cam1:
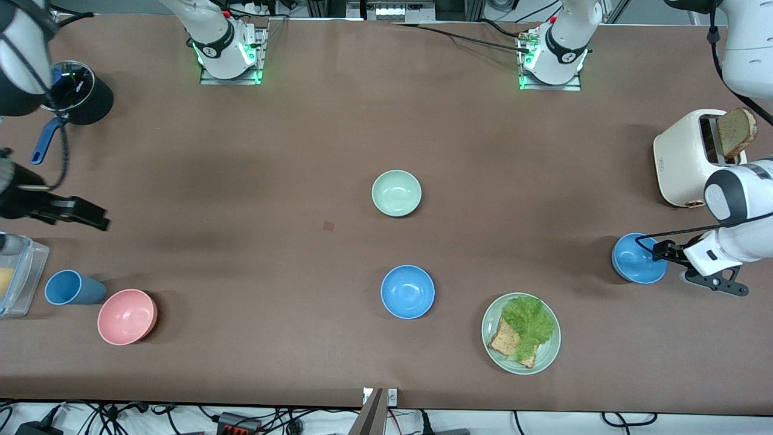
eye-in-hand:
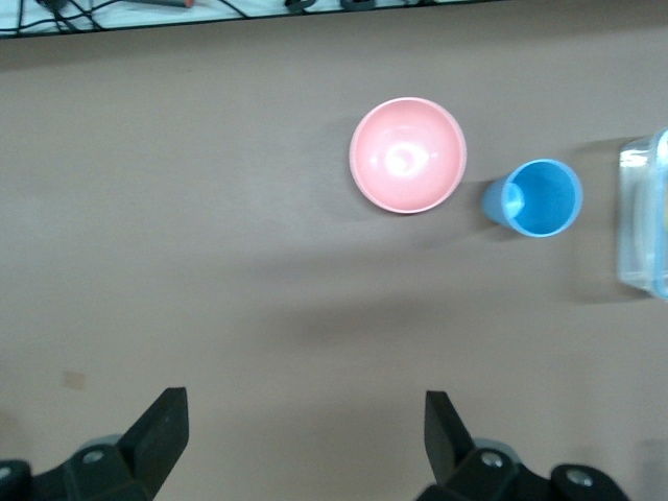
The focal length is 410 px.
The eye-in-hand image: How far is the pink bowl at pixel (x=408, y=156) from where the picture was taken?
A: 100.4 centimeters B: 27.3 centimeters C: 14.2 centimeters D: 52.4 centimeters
D
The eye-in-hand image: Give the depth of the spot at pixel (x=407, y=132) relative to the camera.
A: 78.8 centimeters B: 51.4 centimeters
B
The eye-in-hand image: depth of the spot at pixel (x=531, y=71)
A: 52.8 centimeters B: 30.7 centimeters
A
